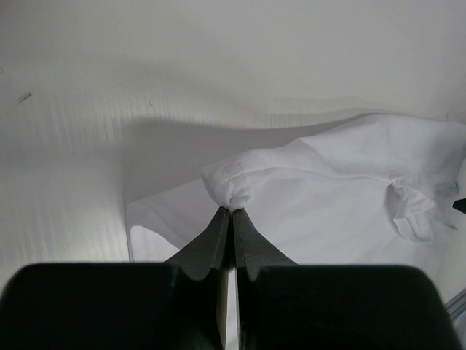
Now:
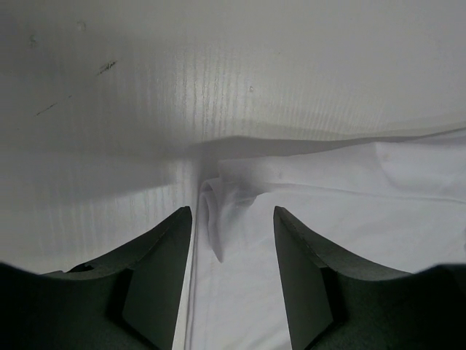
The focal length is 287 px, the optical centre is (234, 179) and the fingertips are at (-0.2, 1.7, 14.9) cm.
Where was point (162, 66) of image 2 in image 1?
[70, 94]
